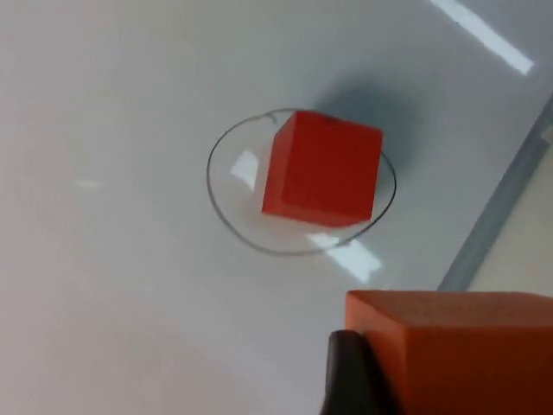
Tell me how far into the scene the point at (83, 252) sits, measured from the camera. 29.9 cm
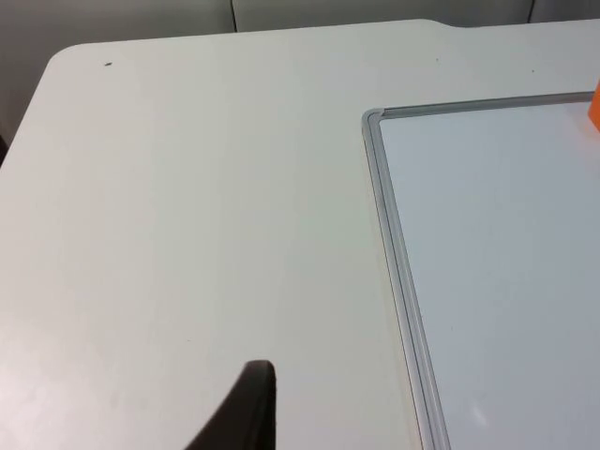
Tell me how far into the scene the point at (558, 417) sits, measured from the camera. 38.5 cm
